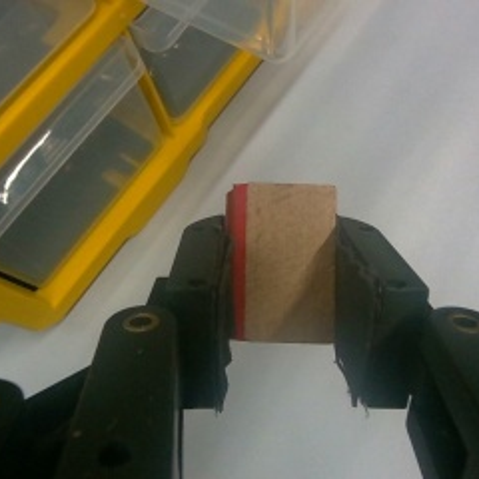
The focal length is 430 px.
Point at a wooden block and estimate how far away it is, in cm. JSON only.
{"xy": [282, 214], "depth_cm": 8.8}
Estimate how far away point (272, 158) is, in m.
0.276
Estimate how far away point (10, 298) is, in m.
0.201
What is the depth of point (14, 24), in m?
0.149
